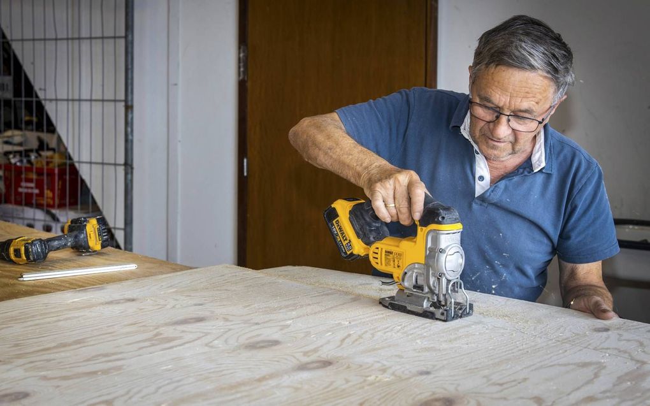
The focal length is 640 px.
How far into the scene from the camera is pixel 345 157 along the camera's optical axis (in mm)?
1894

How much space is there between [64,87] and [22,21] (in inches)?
23.7

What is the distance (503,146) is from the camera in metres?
1.92

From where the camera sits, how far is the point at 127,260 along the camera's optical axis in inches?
84.7

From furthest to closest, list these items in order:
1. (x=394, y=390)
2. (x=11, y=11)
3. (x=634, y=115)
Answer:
(x=11, y=11) → (x=634, y=115) → (x=394, y=390)

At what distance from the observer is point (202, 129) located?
435cm

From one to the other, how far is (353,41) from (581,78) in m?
1.23

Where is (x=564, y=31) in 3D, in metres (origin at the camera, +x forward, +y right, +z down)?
(3.13, 1.18, -0.84)

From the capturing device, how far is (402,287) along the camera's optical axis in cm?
163

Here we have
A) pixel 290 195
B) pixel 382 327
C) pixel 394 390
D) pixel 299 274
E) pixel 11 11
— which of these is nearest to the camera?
pixel 394 390

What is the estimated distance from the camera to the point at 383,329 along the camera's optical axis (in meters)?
1.42

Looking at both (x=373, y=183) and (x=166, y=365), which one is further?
(x=373, y=183)

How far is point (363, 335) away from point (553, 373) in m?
0.39

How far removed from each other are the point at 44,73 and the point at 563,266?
4.09m

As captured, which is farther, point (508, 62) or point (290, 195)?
point (290, 195)

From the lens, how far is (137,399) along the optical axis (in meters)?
1.02

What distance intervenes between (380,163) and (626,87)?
1831 millimetres

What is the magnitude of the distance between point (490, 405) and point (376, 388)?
19cm

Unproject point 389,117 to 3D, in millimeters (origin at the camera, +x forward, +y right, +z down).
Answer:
(2191, 222, -294)

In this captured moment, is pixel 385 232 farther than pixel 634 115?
No

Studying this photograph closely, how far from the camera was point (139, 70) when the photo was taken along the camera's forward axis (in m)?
4.41

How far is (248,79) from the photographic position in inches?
160

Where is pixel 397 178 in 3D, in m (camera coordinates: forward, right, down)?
(1.61, 0.18, -0.06)
